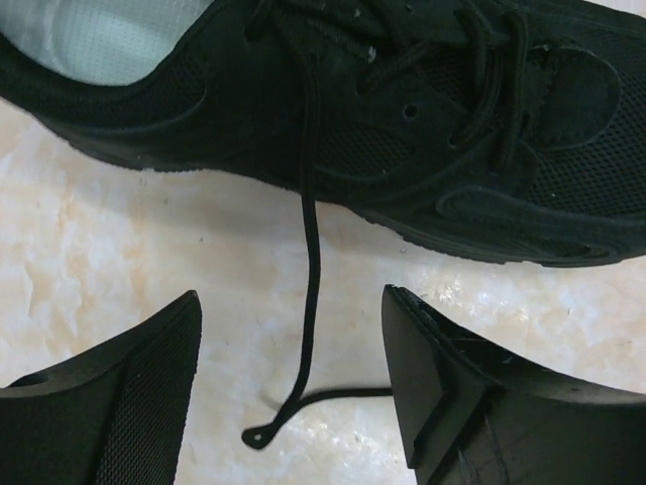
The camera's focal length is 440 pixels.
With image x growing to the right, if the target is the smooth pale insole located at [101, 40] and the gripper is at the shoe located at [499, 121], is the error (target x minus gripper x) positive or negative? negative
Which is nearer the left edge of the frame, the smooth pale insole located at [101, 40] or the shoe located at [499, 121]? the smooth pale insole
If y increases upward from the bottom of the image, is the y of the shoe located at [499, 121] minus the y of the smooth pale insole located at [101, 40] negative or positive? negative
